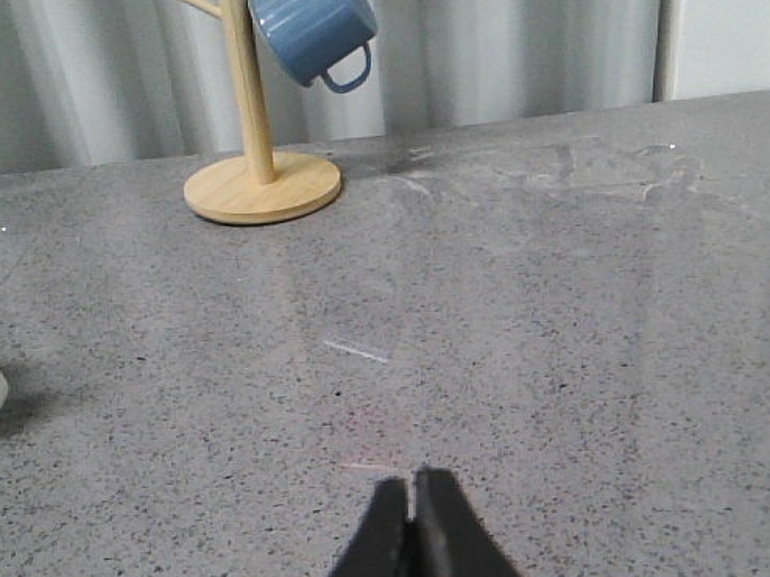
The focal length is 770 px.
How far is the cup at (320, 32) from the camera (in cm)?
57.4
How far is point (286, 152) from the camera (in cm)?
73.5
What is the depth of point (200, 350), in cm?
44.2
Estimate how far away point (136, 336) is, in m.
0.460
